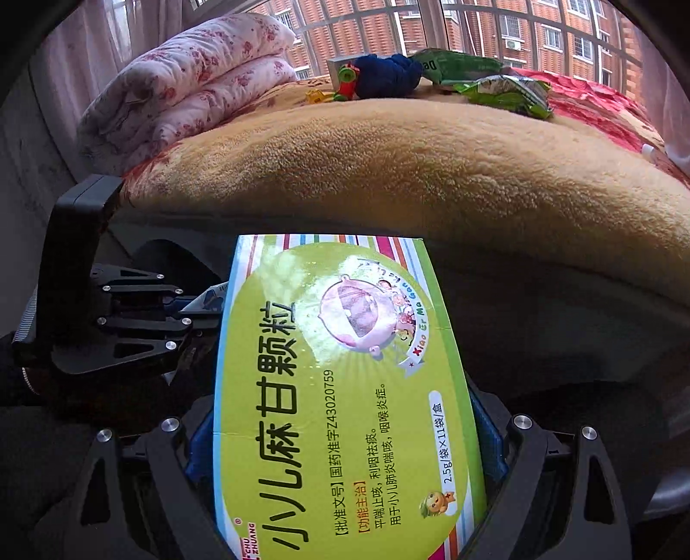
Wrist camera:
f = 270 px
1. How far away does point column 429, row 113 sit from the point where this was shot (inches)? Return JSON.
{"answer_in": 5.6}
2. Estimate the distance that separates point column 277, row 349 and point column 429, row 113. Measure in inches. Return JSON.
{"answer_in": 6.9}
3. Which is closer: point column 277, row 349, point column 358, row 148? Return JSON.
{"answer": "point column 277, row 349"}
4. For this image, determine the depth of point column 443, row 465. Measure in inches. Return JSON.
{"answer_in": 2.7}
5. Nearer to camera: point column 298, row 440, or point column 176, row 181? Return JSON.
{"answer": "point column 298, row 440"}
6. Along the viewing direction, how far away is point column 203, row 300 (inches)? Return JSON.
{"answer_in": 7.0}
